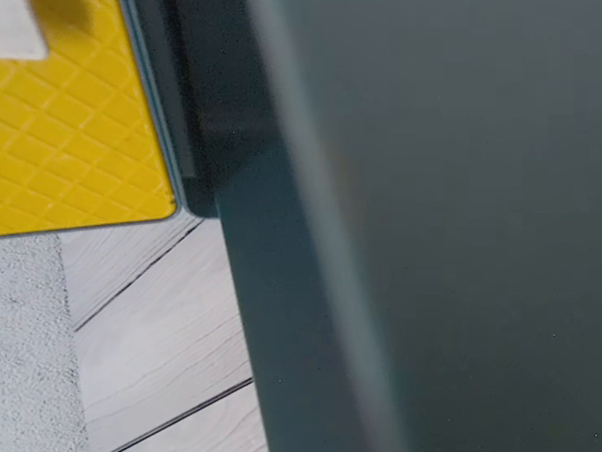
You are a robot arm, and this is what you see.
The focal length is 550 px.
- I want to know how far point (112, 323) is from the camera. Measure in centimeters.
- 65.8 cm
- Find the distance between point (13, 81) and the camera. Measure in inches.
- 7.8 in
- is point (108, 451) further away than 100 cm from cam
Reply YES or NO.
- NO
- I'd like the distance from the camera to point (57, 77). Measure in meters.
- 0.199 m
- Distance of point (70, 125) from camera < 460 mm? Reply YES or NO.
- YES
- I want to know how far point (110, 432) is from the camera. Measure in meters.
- 0.621 m
